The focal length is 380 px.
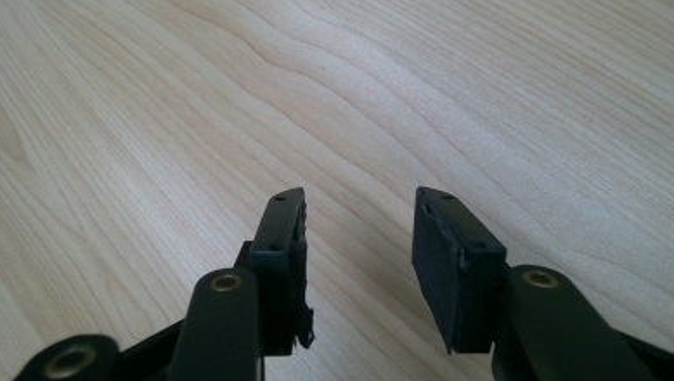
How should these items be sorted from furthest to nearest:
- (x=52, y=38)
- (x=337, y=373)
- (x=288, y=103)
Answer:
(x=52, y=38) → (x=288, y=103) → (x=337, y=373)

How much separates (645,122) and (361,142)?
3.86 inches

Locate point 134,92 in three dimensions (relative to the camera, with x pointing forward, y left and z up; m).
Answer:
(0.166, 0.091, 0.044)

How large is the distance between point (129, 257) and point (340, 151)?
9.4 cm

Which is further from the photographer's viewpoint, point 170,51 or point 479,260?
point 170,51

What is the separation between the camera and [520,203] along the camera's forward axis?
0.13 m

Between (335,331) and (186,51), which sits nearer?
(335,331)

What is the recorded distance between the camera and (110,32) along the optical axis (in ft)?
0.58

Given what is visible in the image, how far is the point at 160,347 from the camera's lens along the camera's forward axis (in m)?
0.06

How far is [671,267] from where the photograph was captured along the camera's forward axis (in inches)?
4.74

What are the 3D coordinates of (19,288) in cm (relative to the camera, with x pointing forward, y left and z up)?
(15.3, 13.3, -4.1)

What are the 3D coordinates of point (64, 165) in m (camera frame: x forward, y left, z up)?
(0.163, 0.120, 0.011)

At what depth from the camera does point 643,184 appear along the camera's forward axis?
0.416 feet

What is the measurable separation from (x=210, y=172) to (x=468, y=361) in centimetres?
11.7

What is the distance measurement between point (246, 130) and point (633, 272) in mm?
144

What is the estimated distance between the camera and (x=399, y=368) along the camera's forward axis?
0.12 m

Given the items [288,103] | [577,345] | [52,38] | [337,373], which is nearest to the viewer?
[577,345]

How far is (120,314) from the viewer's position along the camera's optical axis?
14.3 cm

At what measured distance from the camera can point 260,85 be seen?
15.7 centimetres

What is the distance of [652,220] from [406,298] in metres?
0.08

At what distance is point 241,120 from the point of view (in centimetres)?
15.5
